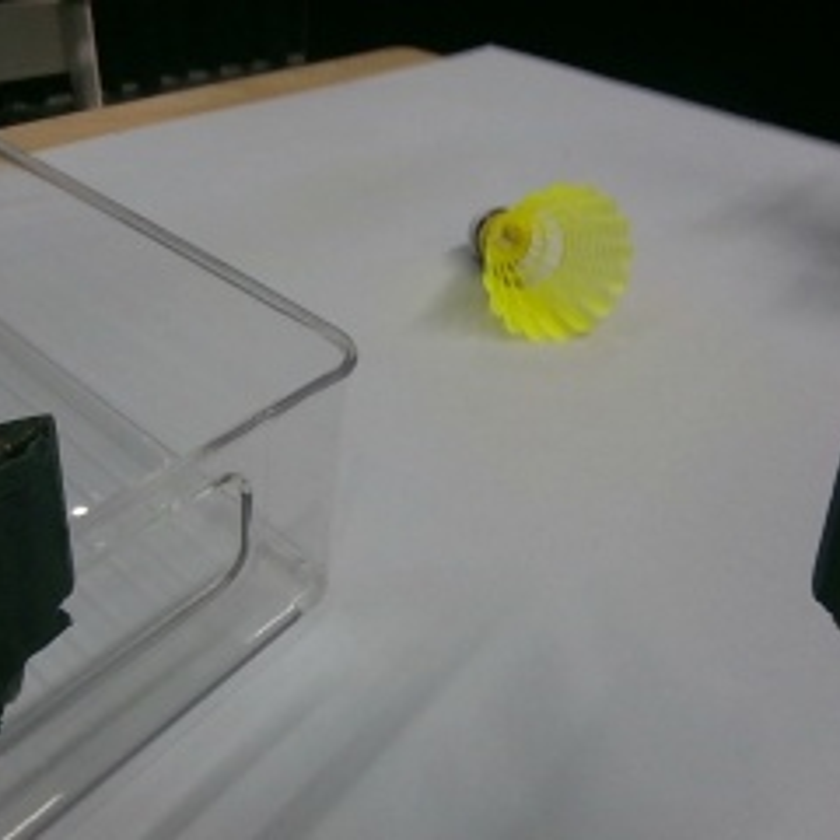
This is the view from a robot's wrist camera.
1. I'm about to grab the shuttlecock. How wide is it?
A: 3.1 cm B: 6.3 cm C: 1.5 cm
B
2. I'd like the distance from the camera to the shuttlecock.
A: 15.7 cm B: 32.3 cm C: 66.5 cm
B
